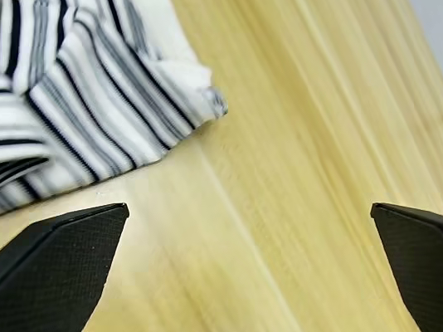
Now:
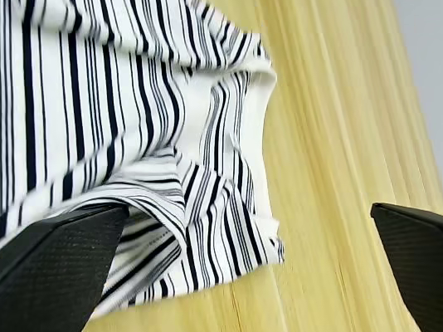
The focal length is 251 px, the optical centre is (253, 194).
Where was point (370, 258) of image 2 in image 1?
[364, 152]
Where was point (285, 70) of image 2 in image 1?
out of view
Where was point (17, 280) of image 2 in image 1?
on the gripper
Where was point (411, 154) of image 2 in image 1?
[400, 37]
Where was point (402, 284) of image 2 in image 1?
on the gripper
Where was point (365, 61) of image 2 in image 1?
out of view
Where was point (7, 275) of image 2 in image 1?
on the gripper
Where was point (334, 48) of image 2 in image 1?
out of view
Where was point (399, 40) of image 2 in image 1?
out of view
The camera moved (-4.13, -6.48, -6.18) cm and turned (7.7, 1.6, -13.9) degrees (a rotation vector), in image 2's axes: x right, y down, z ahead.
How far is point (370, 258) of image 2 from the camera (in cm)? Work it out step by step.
Same point in image 1: (364, 152)
Lens distortion: small
With the camera's turn undone = (364, 152) rotated by (-7.7, -1.6, 13.9) degrees = (358, 213)
Shift in y = 213 - 258 = -45 px
Pixels from centre = 213 - 194 = 19 px
Depth = (focal length · move down - pixels from centre · move ahead) / shift = (251 · (-6.48) - 19 · (-6.18)) / (-45) = (-1626.48 - (-117.42)) / (-45) = -1509.06 / (-45) = 33.5 cm
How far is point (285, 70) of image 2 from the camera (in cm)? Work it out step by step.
Same point in image 1: out of view, so can't triangulate
Depth by eye ≈ 28.4 cm
